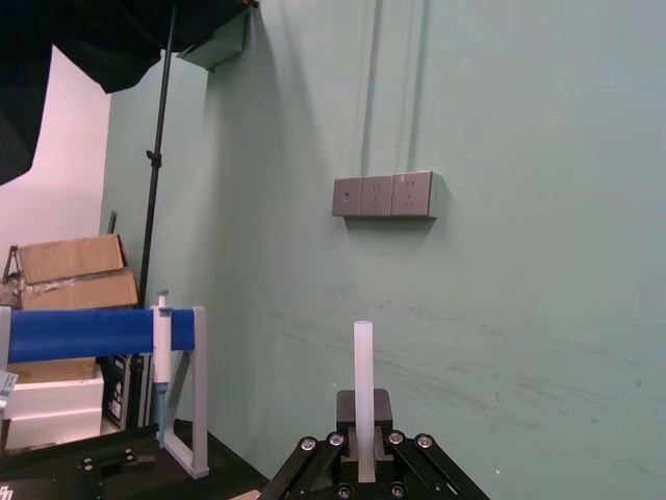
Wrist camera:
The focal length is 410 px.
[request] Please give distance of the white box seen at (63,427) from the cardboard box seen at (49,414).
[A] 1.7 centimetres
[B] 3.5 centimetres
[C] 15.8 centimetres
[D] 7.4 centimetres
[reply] D
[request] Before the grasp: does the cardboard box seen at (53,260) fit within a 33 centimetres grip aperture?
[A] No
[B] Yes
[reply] B
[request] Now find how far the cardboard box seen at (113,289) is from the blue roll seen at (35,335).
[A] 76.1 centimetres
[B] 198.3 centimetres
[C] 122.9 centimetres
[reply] C
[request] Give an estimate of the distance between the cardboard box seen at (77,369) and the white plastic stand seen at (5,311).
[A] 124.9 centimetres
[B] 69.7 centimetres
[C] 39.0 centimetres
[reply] A
